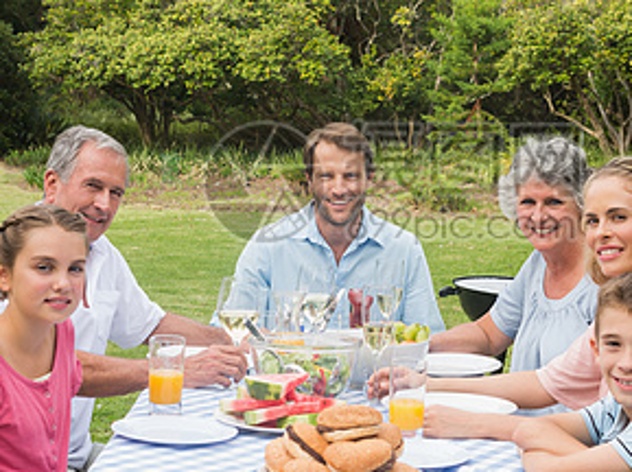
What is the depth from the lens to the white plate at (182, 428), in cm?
234.2
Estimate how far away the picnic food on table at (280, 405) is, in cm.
248.0
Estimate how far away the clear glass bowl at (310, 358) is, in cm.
246.9
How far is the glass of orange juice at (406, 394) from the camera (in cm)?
234.8
